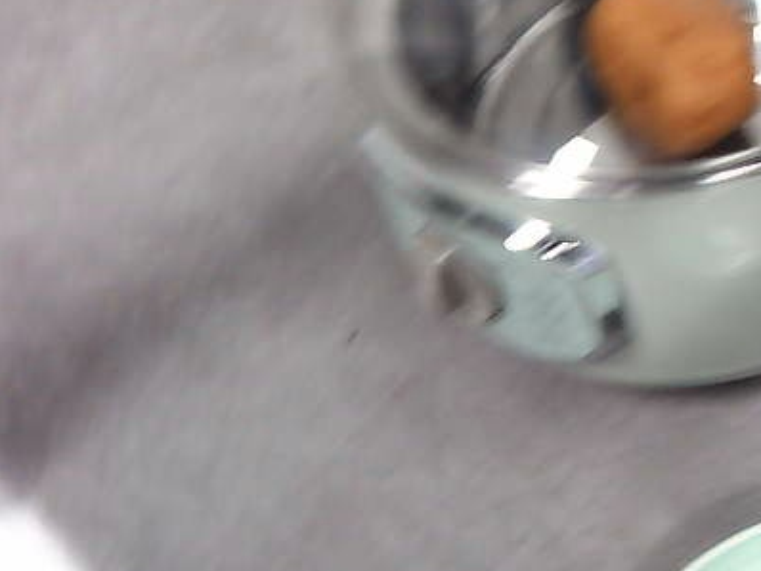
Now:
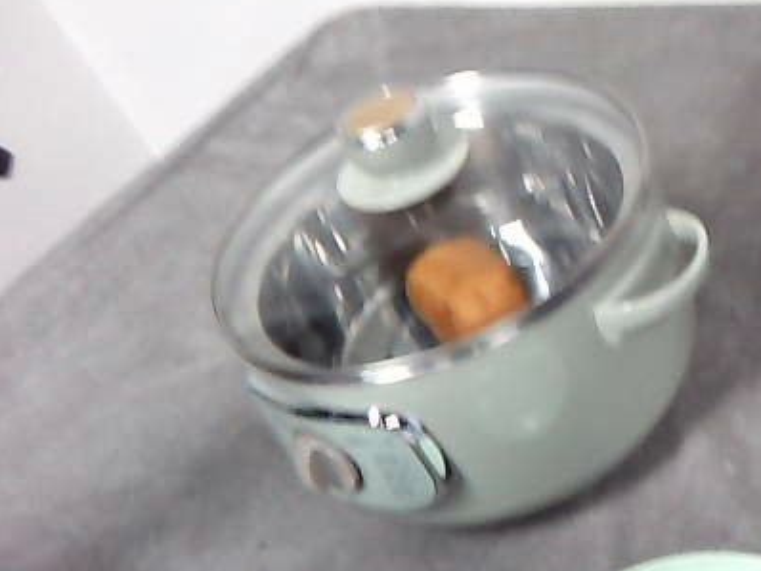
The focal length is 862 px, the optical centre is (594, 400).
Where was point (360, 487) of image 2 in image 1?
[497, 318]
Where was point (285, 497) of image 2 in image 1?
[385, 278]
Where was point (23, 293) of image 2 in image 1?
out of view
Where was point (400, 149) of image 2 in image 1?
out of view
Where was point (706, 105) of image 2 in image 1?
out of view
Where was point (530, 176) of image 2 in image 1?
out of view
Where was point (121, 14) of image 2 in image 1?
out of view
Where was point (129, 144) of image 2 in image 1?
out of view
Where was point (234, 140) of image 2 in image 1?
out of view
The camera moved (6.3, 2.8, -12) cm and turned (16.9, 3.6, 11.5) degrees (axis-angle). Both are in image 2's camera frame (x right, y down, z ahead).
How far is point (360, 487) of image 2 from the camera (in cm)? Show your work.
In image 1: (497, 318)
Lens distortion: small
Corrected for the turn = (497, 318) rotated by (-16.9, -3.6, -11.5) degrees = (450, 601)
Disparity in y = 601 - 487 = 114 px
Pixels from centre = 601 - 400 = 201 px
Depth = (focal length * move down - pixels from centre * move ahead) / disparity = (862 * 2.8 - 201 * (-12)) / 114 = (2413.6 - (-2412)) / 114 = 4825.6 / 114 = 42.3 cm
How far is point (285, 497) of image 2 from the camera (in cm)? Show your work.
In image 1: (385, 278)
Lens distortion: small
Corrected for the turn = (385, 278) rotated by (-16.9, -3.6, -11.5) degrees = (330, 584)
Disparity in y = 584 - 497 = 87 px
Pixels from centre = 584 - 400 = 184 px
Depth = (focal length * move down - pixels from centre * move ahead) / disparity = (862 * 2.8 - 184 * (-12)) / 87 = (2413.6 - (-2208)) / 87 = 4621.6 / 87 = 53.1 cm
